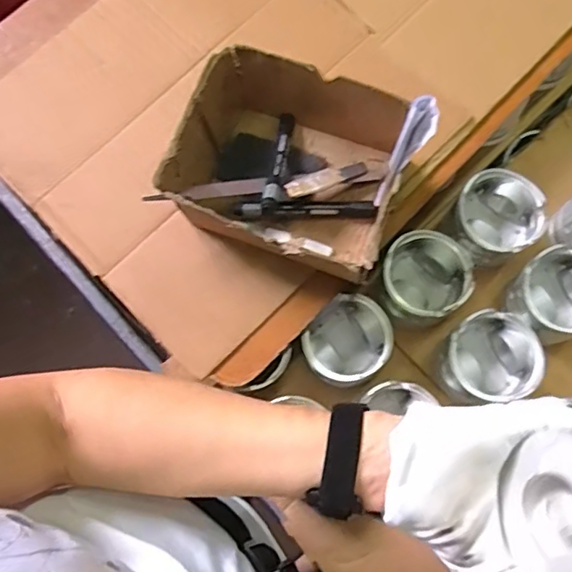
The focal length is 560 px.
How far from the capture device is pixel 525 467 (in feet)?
1.138

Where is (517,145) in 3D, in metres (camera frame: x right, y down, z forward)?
(0.297, -0.181, 0.723)

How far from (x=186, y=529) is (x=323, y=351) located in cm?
25.7

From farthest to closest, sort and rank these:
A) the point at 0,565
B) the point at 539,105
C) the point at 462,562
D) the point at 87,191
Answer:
1. the point at 539,105
2. the point at 87,191
3. the point at 462,562
4. the point at 0,565

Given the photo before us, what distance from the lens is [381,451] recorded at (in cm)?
34.4

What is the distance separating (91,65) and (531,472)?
63.2 cm

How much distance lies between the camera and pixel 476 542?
0.339 meters

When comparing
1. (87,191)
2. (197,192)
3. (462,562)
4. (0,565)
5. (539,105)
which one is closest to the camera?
(0,565)

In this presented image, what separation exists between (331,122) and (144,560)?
454 mm

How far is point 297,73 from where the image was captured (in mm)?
561

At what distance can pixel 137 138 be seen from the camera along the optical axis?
0.633m

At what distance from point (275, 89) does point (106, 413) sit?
38.2 centimetres

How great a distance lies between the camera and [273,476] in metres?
0.341

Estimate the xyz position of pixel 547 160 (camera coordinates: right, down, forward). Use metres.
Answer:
(0.335, -0.161, 0.721)

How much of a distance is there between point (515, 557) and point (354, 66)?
517 millimetres

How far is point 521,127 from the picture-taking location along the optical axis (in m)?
0.717

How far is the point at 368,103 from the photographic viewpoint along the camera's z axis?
554 mm

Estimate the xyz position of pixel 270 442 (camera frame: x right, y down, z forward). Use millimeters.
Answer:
(-9, 96, 344)

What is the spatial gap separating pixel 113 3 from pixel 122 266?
334mm

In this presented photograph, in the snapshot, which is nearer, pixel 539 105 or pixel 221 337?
pixel 221 337

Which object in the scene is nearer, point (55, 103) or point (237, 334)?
point (237, 334)

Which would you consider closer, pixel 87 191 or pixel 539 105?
pixel 87 191

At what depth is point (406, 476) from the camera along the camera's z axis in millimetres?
335
